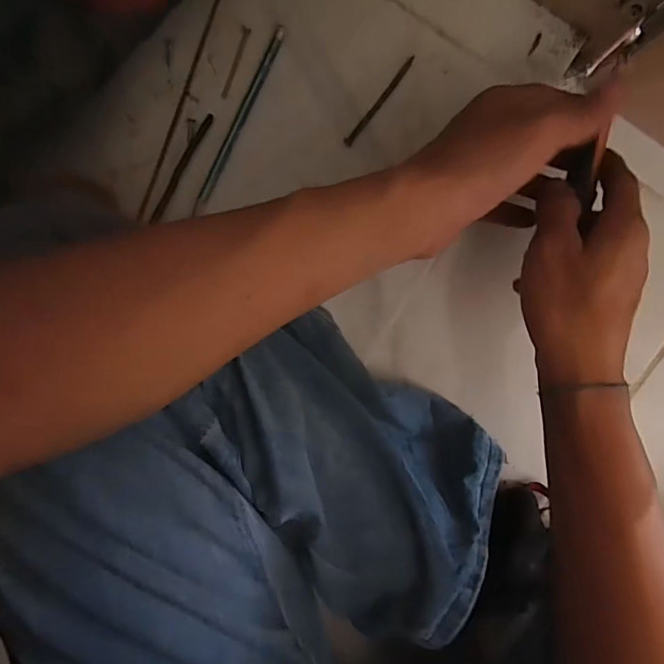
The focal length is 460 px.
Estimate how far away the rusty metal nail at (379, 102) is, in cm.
34.8
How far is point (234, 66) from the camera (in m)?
0.350
